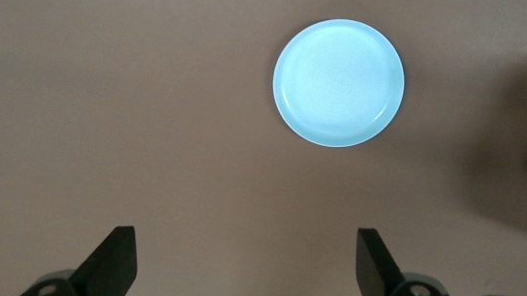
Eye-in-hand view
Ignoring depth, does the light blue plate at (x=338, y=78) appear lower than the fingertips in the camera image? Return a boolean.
False.
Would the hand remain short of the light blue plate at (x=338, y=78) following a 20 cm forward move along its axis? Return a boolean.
True
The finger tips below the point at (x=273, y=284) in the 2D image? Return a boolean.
False.
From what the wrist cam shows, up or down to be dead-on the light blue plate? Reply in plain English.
Go up.
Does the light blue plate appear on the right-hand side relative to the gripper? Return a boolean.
True
